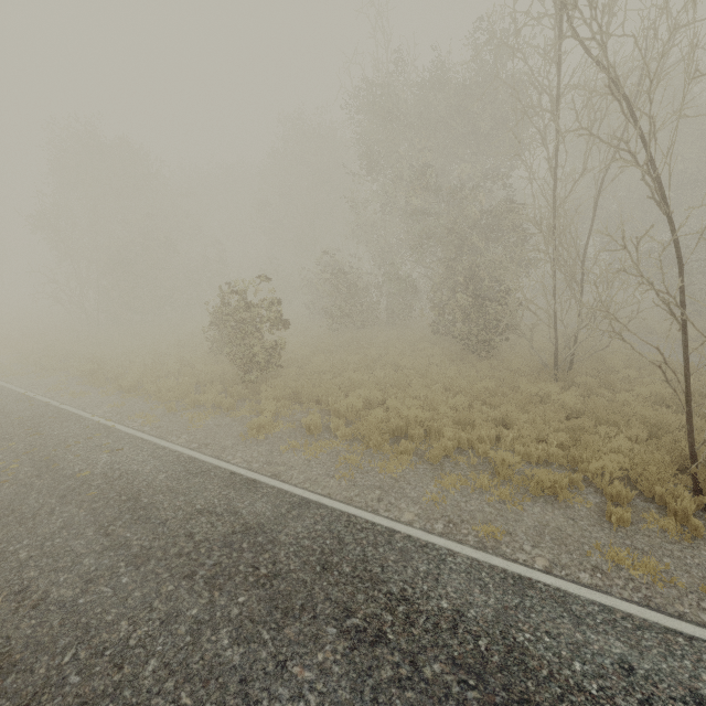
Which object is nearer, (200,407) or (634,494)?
(634,494)

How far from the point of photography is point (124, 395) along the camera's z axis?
12.0 metres

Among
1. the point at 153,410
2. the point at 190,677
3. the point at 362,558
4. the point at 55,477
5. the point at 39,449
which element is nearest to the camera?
the point at 190,677

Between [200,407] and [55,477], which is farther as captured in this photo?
[200,407]

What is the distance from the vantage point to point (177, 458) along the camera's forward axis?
770 centimetres

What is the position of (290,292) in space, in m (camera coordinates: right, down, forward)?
(-5.50, -5.30, 31.14)

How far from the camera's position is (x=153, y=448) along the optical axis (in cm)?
815

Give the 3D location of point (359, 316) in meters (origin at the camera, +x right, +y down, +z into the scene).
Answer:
(0.34, -2.05, 19.55)

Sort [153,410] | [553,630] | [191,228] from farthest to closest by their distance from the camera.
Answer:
1. [191,228]
2. [153,410]
3. [553,630]

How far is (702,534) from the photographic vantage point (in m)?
5.32

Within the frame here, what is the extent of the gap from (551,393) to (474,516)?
20.6 feet

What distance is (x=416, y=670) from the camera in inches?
138

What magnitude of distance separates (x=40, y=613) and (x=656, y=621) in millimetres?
7152

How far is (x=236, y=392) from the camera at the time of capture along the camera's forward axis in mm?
11383

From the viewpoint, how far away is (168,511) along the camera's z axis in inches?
234

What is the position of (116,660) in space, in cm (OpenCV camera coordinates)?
(-245, 319, 366)

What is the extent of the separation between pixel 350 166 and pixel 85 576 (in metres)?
34.8

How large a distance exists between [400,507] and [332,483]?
1458 mm

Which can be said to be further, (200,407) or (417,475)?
(200,407)

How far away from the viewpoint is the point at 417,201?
14789mm

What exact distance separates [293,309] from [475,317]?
1952cm

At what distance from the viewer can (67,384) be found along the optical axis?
1348 centimetres
